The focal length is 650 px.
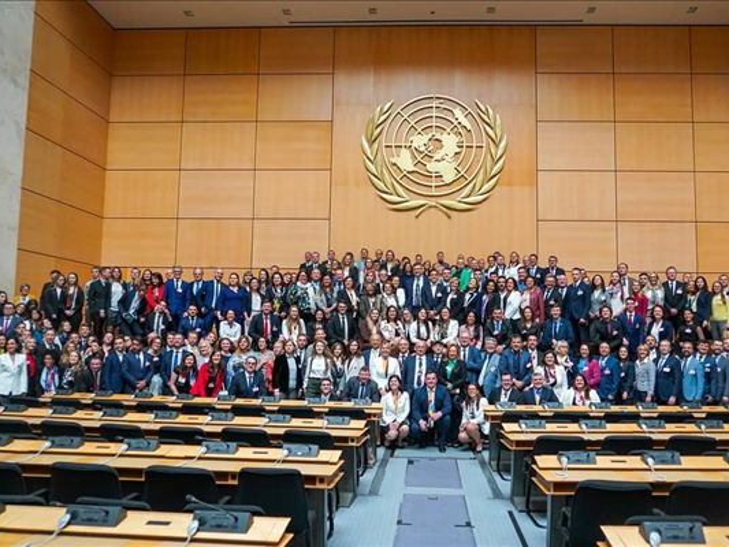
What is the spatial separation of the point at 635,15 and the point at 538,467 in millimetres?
12151

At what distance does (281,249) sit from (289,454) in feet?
31.4

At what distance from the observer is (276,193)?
1411cm

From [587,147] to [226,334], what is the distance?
838cm

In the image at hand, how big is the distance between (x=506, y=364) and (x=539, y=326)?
126 cm

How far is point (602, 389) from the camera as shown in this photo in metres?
8.84

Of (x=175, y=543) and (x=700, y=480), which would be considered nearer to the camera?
(x=175, y=543)

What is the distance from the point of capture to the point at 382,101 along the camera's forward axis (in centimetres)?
1400

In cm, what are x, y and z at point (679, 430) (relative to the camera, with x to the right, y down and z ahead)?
(291, 145, 590)

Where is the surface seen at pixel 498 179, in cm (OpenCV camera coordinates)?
(281, -197, 1359)

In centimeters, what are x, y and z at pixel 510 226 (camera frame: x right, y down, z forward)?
(306, -99, 1351)

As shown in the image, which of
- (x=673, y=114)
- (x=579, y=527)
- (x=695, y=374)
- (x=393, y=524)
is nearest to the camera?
(x=579, y=527)

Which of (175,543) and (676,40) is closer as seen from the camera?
(175,543)

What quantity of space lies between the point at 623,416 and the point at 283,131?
9.97m

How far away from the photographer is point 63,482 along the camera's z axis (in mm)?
3973

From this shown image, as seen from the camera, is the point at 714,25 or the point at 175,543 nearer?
the point at 175,543

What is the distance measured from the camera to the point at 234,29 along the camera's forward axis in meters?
14.6

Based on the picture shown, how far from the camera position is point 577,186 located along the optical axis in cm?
1348

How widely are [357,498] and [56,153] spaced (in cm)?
1012

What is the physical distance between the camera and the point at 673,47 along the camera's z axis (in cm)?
1362

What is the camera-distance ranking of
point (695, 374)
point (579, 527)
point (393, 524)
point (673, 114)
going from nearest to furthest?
1. point (579, 527)
2. point (393, 524)
3. point (695, 374)
4. point (673, 114)

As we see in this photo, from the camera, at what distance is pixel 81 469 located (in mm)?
3924

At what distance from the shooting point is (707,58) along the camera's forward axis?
44.4 ft
